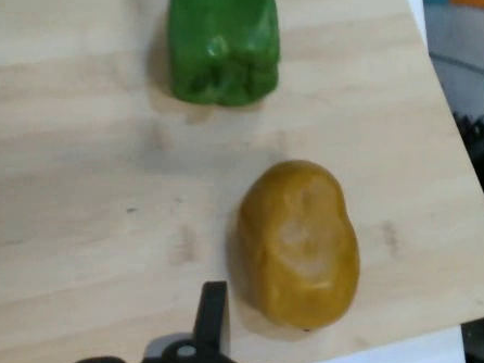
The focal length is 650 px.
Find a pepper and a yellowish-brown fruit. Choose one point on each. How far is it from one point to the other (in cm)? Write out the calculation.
Pepper: at (223, 39), depth ≈ 36.6 cm
Yellowish-brown fruit: at (297, 237), depth ≈ 34.3 cm
Gap in the image plane ≈ 11.6 cm
Depth gap = 36.6 − 34.3 = 2.3 cm
Distance = √(gap in the image plane² + depth gap²) = √(11.6² + 2.3²) = 11.8 cm
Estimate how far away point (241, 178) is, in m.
0.406
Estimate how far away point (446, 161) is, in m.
0.435
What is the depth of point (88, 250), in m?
0.373
